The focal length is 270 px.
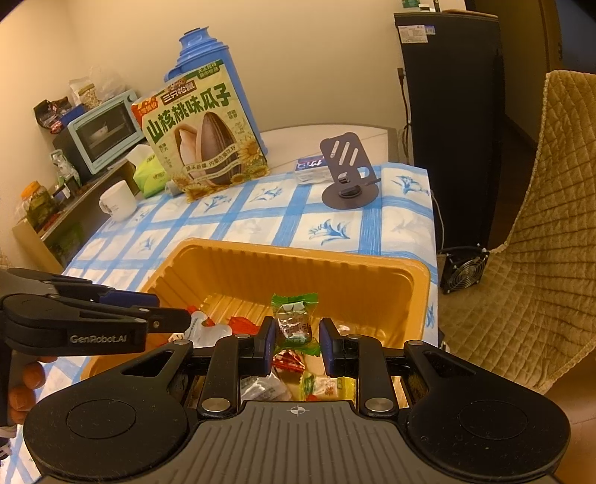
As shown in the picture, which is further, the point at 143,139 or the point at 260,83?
the point at 143,139

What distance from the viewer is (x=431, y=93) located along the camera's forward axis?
59.8cm

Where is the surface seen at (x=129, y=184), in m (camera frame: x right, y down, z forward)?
(-0.847, -0.372, 1.195)

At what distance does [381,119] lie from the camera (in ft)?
3.23

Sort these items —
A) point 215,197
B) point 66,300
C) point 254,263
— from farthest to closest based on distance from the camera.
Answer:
point 215,197 > point 254,263 > point 66,300

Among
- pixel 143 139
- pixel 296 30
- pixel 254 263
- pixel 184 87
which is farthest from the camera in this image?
pixel 143 139

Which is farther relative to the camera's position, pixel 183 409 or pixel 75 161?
pixel 75 161

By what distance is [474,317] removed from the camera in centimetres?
53.8

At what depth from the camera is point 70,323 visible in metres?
0.10

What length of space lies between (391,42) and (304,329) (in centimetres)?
107.5

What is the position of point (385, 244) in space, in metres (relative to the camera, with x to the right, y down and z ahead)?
(0.105, -0.015, 0.320)

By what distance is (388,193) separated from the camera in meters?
0.39

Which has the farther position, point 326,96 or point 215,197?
point 326,96

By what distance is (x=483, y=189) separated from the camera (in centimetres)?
71.8

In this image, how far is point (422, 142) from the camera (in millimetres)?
707

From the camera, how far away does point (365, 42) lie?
0.78 m

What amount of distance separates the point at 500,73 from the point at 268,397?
875mm

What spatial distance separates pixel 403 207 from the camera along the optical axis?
0.36m

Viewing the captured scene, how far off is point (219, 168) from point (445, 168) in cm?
64.6

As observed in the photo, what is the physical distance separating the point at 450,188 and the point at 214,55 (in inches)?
29.71

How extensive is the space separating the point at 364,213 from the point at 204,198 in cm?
34.0

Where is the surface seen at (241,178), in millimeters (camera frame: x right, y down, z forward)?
(-113, -162, 548)

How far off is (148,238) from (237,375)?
0.52 m
